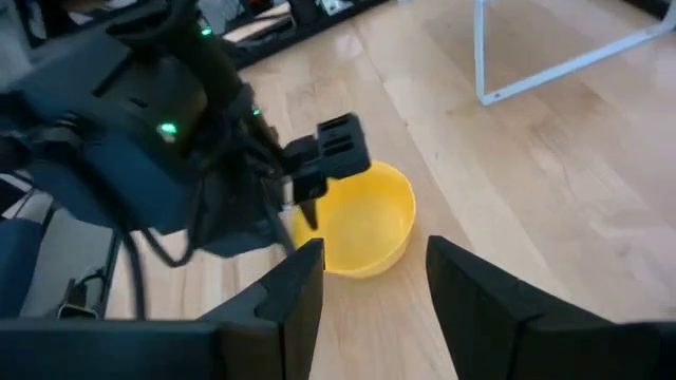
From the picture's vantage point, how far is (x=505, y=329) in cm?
6.3

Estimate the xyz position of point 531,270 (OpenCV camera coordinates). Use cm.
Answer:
(15.7, 6.4, 27.8)

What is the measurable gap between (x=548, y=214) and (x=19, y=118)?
35.0 centimetres

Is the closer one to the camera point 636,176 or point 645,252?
point 645,252

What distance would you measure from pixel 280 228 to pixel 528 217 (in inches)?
8.86

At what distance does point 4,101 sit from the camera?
0.116 metres

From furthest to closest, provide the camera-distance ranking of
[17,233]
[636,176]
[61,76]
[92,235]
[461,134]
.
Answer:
[17,233] > [92,235] > [461,134] > [636,176] > [61,76]

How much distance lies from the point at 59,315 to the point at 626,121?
0.605 metres

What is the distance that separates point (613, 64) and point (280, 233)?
40.0 cm

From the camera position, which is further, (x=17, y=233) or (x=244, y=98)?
(x=17, y=233)

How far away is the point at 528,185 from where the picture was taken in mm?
320

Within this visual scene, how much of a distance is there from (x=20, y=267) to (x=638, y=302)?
1508 millimetres

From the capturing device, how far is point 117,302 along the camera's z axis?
411 millimetres

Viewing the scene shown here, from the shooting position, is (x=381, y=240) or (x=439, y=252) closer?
(x=439, y=252)

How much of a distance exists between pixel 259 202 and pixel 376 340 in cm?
16.8

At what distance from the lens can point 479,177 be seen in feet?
1.123

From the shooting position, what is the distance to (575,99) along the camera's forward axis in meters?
0.356

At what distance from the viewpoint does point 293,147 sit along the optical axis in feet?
0.896

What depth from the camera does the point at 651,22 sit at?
14.88 inches

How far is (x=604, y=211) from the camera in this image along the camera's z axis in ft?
0.934

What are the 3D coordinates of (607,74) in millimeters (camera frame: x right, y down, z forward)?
(285, -126, 360)

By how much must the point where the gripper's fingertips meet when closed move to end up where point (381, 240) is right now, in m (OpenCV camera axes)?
(0.031, 0.029, 0.229)

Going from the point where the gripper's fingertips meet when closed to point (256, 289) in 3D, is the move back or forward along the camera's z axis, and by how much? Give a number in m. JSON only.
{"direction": "back", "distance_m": 0.040}

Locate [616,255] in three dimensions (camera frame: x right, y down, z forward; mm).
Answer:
(215, 50, 264)

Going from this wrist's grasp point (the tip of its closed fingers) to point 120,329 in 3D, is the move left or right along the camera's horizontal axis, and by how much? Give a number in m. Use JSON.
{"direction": "left", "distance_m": 0.033}

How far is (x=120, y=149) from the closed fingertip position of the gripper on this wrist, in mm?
105

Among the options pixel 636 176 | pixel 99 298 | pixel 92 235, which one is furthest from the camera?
pixel 92 235
